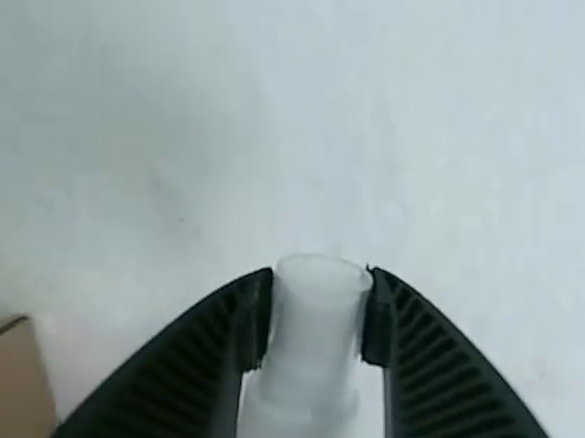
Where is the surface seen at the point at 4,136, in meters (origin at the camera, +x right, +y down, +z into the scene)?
(-0.092, -0.027, 0.209)

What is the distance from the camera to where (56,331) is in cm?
21.5

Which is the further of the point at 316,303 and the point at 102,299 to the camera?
the point at 102,299

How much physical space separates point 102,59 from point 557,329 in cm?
16.9

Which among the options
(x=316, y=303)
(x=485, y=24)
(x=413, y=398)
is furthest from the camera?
(x=485, y=24)

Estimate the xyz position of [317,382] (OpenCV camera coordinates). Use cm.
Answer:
(0.5, 3.6, 13.7)

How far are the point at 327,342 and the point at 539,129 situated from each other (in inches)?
4.13

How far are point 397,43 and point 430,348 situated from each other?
0.365 feet

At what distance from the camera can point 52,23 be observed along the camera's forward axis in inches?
7.98

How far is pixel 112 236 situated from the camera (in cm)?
21.0

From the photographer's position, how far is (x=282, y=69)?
0.648 ft

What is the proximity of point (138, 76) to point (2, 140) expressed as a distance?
4.9 cm

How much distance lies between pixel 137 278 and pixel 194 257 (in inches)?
0.80

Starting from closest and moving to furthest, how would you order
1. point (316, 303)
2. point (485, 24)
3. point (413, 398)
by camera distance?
point (413, 398) < point (316, 303) < point (485, 24)

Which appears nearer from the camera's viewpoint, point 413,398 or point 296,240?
point 413,398

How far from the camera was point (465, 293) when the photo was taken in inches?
7.90

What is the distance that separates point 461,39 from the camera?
191 millimetres

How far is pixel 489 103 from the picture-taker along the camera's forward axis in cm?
19.3

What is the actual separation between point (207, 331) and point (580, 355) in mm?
139

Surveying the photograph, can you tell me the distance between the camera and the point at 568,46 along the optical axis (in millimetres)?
188

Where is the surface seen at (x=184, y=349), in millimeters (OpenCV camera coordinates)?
(-19, 23, 112)

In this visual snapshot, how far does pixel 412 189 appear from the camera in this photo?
0.198m
